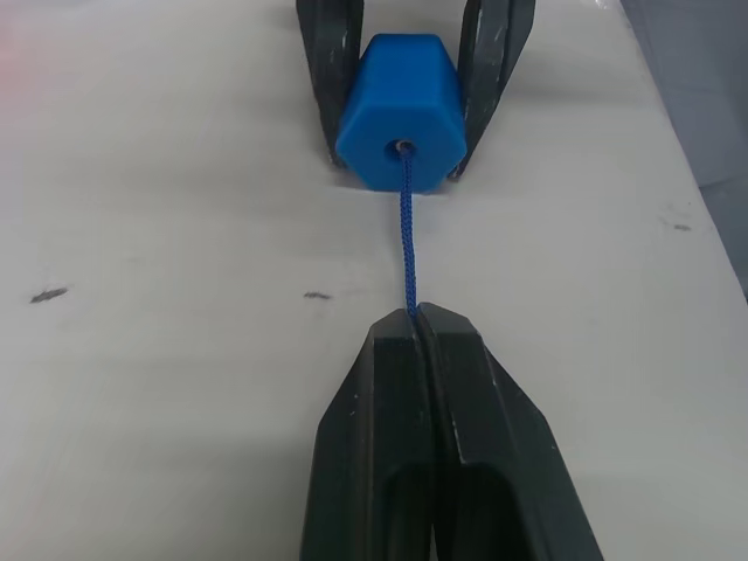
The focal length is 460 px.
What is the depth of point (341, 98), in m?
0.12
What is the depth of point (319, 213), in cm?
12.7
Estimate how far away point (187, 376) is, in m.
0.10
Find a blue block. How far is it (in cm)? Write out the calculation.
Position in the image: (403, 98)
Edge pixels: (400, 189), (404, 35)
Span in pixels = sqrt((404 - 400)^2 + (189 - 35)^2) = 154 px
Physical span ≈ 3.9 cm
Depth = focal length * physical span / span in pixels = 460 * 3.9 / 154 = 11.6 cm
